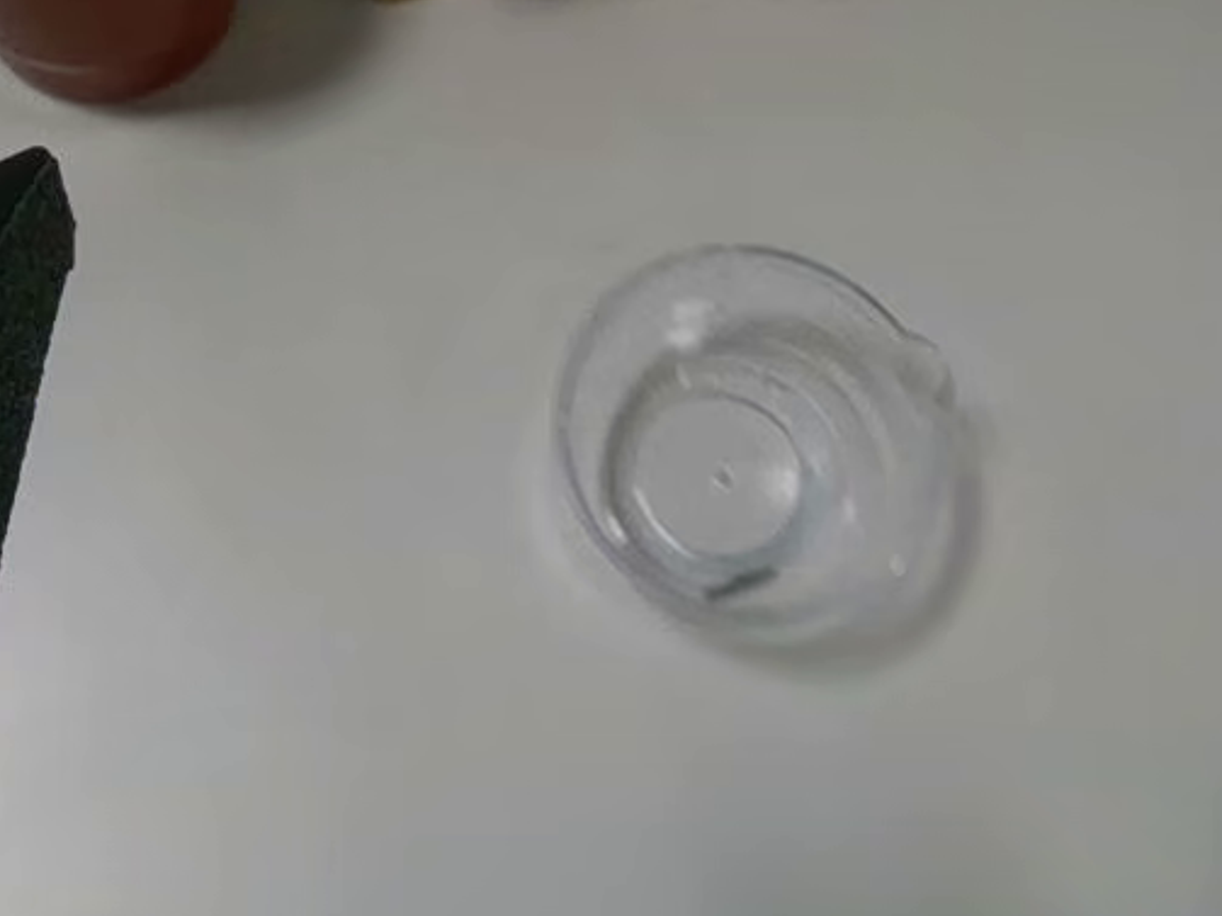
Operator: Tell me how wide the container is. I need it in cm.
Robot: About 10.7cm across.
Operator: Compute the depth of the container in camera coordinates. I need it in cm.
Robot: It's about 39.2cm away.
